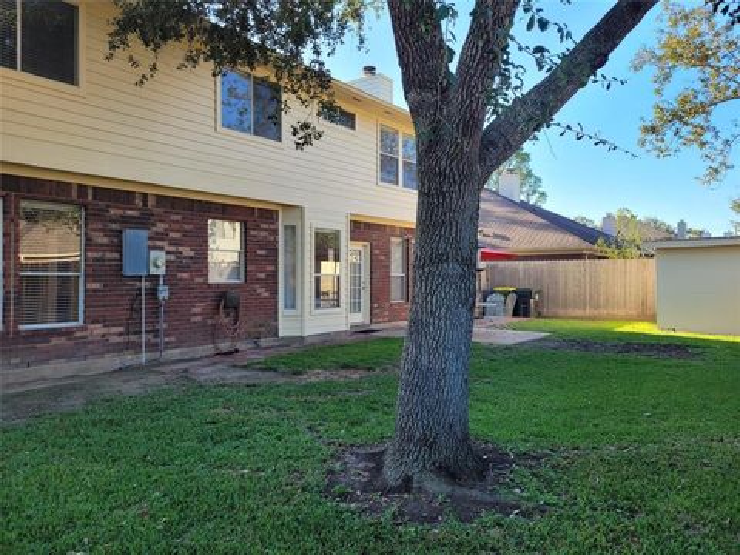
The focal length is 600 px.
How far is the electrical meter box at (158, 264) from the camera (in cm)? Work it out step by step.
Opposite edges: (157, 249), (157, 275)
Real span ≈ 40.6 cm
Apparent span = 275 - 249 = 26 px
Distance from the camera = focal length * real span / apparent span = 600 * 40.6 / 26 = 936.9 cm
